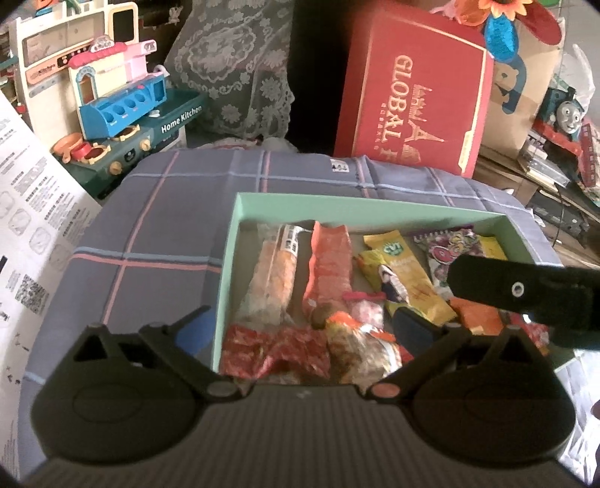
[request] Estimate the extra distance from the camera to the point at (302, 16) compared with the point at (478, 234). In centimeters, please.
[reply] 21.6 cm.
[request] How far is the point at (275, 119) from me, looking through this camera, in centimeters?
[reply] 82.1 cm.
[request] Which object lies further away from the lens, the point at (254, 235) or the point at (289, 80)?
[reply] The point at (289, 80).
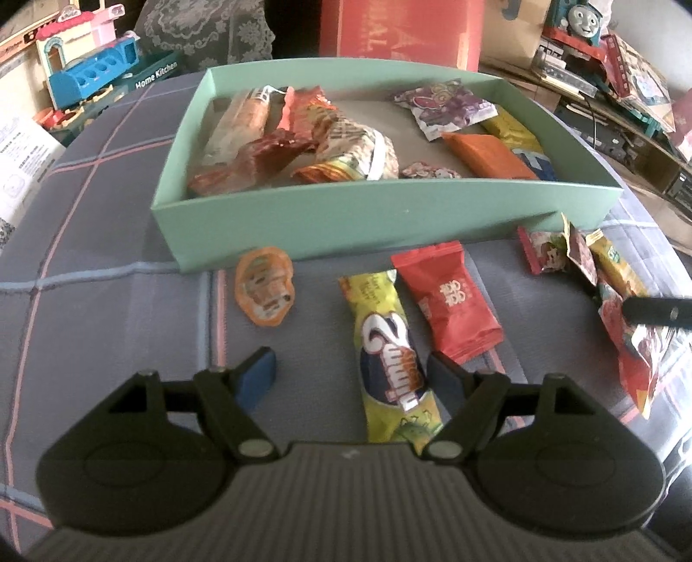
[request] Estimate the extra distance from the camera to the point at (494, 145) compared with the point at (481, 277). In centimeters, please.
[reply] 6.4 cm.
[request] How far is the point at (572, 276) from me, looking through this camera, in centimeters?
[reply] 21.5 cm.
[request] Which object lies further away from the lens, the point at (369, 89) or the point at (260, 342)?
[reply] The point at (369, 89).
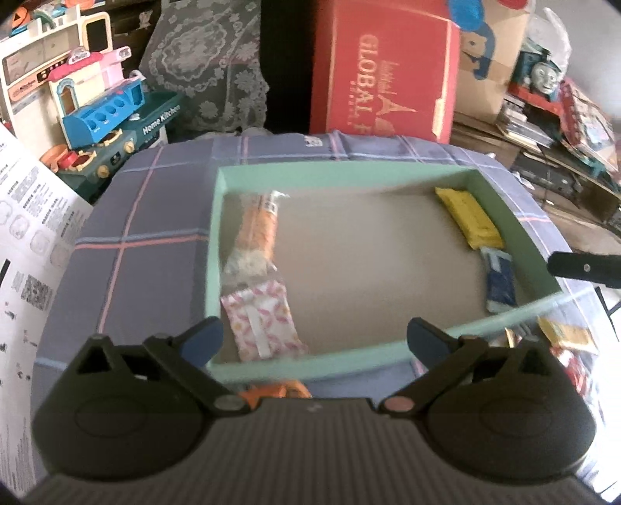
[request] Estimate the extra distance from the camera to the point at (88, 153) compared with the point at (318, 317). In centimeters, please.
[reply] 24.2 cm.
[request] How far is the point at (203, 253) from me, looking through this camera, in centimeters?
[reply] 30.7 cm.
[request] Which object lies further away from the lens, the point at (455, 478) or the point at (314, 144)?
[reply] The point at (314, 144).
